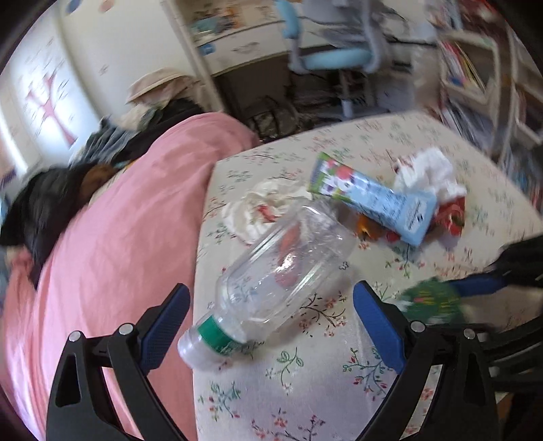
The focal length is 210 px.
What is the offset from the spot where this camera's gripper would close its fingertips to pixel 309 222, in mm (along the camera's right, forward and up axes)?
(28, 23, 39)

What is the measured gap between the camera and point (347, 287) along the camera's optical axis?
0.586ft

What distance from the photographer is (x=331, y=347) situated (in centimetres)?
14.7

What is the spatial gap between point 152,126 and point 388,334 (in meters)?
0.88

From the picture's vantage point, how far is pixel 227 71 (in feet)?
2.71

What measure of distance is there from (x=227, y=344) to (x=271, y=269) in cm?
7.2

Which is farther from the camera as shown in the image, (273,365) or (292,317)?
(292,317)

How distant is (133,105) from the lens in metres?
0.74

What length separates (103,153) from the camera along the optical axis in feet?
2.03

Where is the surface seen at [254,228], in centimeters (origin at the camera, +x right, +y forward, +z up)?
(-1.9, 23.2, -0.1)

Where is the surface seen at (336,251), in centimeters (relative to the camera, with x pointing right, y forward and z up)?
(4.9, 15.2, -1.8)

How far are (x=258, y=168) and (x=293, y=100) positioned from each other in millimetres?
1193

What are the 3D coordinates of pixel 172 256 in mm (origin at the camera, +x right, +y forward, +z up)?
(-129, 251, -37)

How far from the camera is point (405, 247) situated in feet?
0.60

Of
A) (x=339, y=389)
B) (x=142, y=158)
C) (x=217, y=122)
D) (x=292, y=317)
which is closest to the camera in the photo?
(x=339, y=389)

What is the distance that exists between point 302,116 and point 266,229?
126.2 cm

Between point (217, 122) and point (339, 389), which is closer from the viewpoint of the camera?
point (339, 389)

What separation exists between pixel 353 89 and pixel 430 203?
1.43 metres

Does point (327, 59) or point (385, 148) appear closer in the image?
point (385, 148)

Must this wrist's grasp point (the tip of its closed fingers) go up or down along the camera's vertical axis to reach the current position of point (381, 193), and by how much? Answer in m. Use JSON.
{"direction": "up", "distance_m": 0.064}

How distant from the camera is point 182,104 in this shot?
76.2cm

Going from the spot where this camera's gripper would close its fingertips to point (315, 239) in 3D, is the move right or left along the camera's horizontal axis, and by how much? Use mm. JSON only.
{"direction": "right", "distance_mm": 32}

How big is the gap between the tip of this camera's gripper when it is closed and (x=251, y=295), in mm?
23

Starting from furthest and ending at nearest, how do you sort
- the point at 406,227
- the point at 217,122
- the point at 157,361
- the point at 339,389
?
the point at 217,122 > the point at 406,227 > the point at 339,389 > the point at 157,361

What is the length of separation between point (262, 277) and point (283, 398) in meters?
0.10

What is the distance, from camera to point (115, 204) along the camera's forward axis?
1.084 ft

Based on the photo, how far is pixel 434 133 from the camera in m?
0.28
